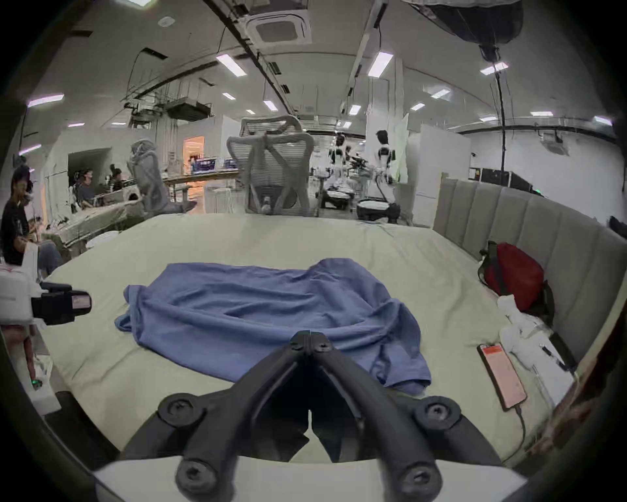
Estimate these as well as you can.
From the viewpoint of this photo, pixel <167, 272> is 43 cm away.
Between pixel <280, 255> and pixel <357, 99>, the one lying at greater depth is pixel <357, 99>.
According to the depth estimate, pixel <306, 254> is 61 cm from the camera.
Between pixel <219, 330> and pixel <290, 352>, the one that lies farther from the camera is pixel <219, 330>.
